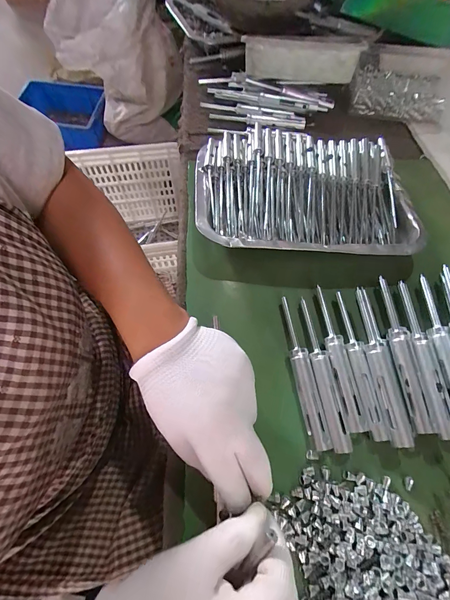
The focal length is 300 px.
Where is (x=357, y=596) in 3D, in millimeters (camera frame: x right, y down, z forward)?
(97, 217, 217)

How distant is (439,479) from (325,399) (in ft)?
0.374

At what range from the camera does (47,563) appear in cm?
33.1

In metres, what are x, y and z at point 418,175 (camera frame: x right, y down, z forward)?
(0.270, -0.173, 0.413)

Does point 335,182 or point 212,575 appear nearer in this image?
point 212,575

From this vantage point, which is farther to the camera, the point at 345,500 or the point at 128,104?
the point at 128,104

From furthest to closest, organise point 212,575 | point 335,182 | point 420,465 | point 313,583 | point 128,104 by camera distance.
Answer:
point 128,104
point 335,182
point 420,465
point 313,583
point 212,575

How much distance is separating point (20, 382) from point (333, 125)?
1.716 ft

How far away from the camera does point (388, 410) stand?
25.6 centimetres

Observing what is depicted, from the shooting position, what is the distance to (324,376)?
27.7cm

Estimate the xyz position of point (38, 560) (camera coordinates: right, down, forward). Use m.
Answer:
(-0.208, 0.290, 0.330)

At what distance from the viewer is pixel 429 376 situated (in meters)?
0.263

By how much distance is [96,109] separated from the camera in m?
1.153

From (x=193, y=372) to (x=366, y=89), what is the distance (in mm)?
508

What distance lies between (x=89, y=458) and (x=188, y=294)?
226 millimetres

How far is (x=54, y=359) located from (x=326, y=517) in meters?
0.247

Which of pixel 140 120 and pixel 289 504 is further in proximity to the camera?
pixel 140 120

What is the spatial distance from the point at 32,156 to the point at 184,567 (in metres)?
0.334

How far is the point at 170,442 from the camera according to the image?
0.225 meters

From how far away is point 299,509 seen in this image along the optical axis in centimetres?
24.0

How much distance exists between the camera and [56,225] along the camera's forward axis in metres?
0.265

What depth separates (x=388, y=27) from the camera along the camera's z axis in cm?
48.9

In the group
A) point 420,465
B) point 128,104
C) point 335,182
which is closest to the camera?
point 420,465
